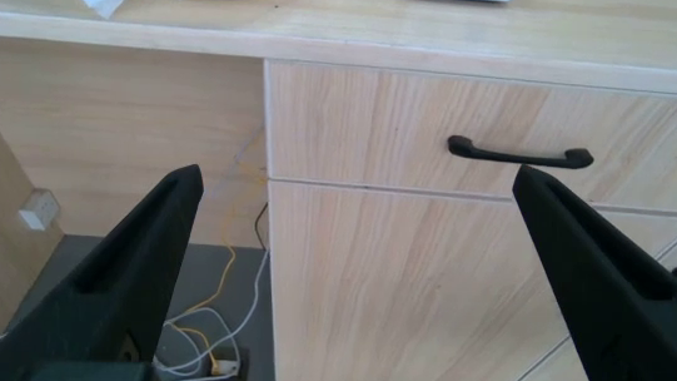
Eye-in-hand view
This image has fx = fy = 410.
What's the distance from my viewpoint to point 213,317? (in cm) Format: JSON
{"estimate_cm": 118.3}
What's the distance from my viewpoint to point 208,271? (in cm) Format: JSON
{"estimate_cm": 127.5}
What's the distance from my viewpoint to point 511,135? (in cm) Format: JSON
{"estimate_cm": 35.6}
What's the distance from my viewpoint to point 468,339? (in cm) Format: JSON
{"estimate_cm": 63.7}
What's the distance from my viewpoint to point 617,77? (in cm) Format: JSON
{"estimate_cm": 32.2}
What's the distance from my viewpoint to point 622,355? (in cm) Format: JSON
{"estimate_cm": 8.6}
